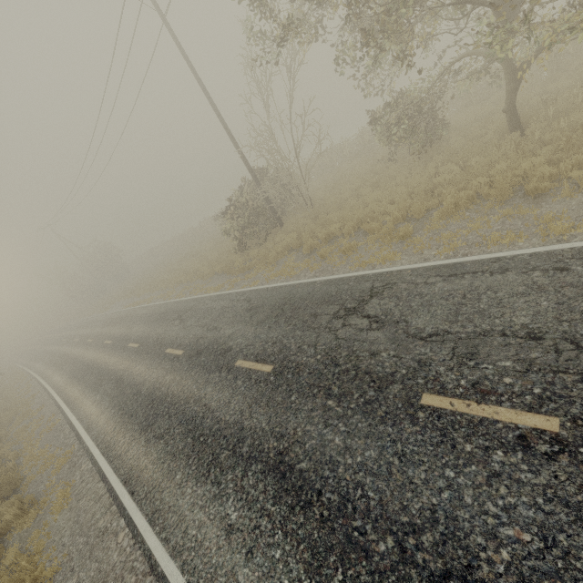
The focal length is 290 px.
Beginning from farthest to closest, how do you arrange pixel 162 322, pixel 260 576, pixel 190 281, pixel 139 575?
1. pixel 190 281
2. pixel 162 322
3. pixel 139 575
4. pixel 260 576

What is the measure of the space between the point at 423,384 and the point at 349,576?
2525 mm

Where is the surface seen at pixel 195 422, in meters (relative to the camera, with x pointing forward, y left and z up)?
(6.88, 2.27, -3.08)

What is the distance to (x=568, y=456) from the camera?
2.98 meters

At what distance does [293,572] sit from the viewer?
3.53m

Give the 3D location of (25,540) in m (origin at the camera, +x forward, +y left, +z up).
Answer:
(7.28, 6.63, -6.22)

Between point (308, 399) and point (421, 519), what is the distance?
2.57m

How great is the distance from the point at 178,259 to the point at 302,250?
2163 centimetres

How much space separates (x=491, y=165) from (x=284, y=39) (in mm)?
7270

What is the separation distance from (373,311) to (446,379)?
2.39 metres

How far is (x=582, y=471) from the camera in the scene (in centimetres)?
285

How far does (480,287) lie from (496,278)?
33 cm

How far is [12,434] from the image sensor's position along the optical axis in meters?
14.7

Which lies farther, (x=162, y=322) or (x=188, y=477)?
(x=162, y=322)

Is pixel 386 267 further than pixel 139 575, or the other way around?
pixel 386 267

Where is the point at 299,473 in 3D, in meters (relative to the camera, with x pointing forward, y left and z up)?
(4.45, -0.12, -2.78)

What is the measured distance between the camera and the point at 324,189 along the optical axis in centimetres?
1861

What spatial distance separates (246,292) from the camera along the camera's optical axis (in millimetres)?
12031

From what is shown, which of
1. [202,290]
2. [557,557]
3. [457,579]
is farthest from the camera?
[202,290]

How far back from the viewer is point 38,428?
13.3 metres

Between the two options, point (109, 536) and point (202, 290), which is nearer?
point (109, 536)

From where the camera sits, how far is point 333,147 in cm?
2666
